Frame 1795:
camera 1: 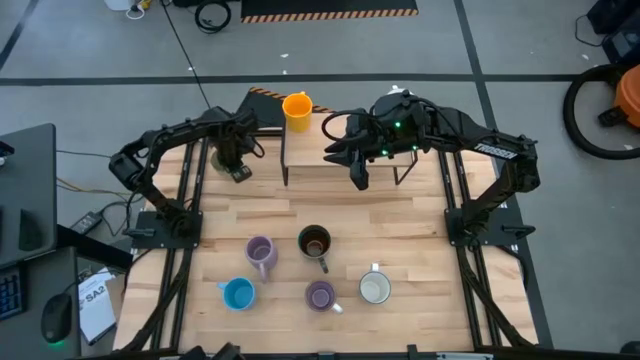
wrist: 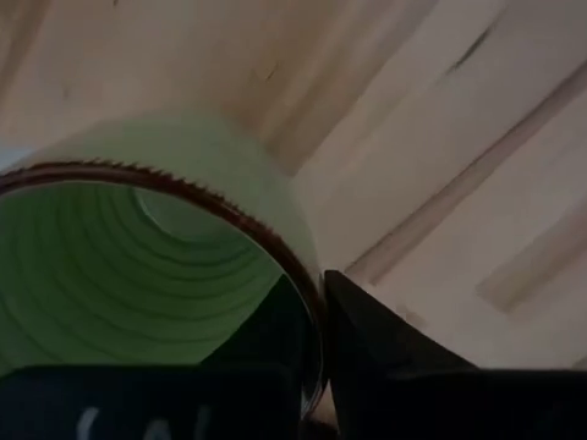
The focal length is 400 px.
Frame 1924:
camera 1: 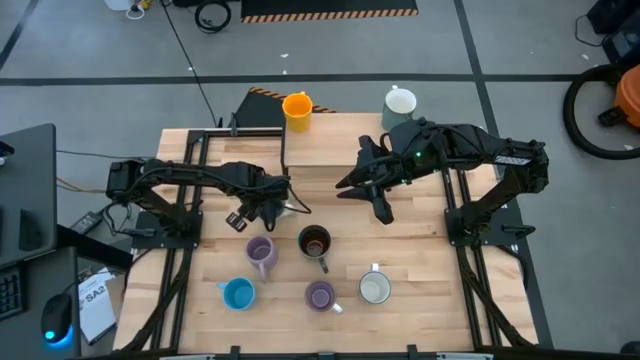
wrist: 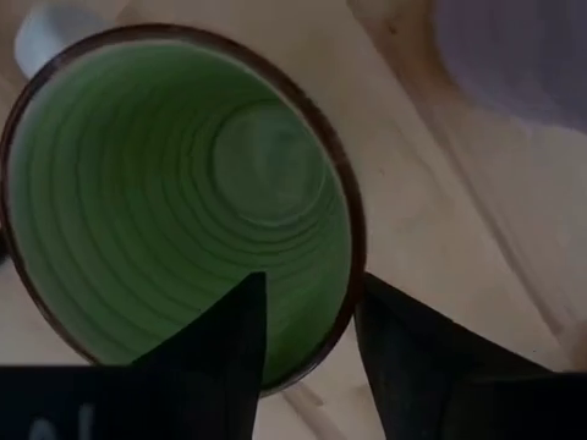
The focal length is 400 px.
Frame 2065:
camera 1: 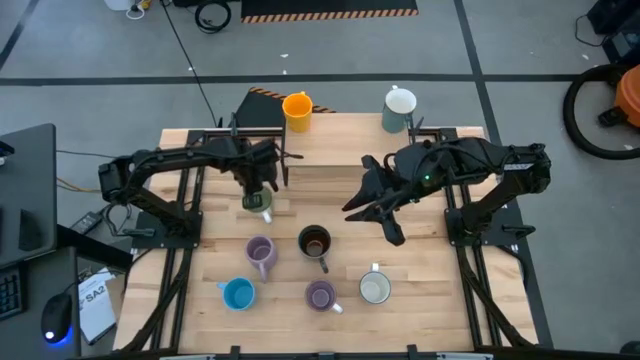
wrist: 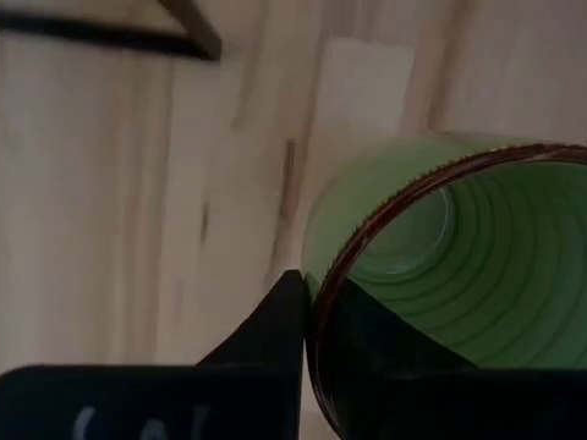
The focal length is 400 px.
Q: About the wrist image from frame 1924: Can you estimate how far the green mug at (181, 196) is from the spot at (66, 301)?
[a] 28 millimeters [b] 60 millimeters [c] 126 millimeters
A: [b] 60 millimeters
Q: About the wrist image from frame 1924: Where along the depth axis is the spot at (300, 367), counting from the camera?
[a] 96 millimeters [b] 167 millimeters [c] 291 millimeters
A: [a] 96 millimeters
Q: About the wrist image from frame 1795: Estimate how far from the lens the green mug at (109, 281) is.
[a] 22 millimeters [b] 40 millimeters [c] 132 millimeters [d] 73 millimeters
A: [c] 132 millimeters
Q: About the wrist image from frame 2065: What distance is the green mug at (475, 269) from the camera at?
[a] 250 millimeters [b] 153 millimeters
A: [b] 153 millimeters
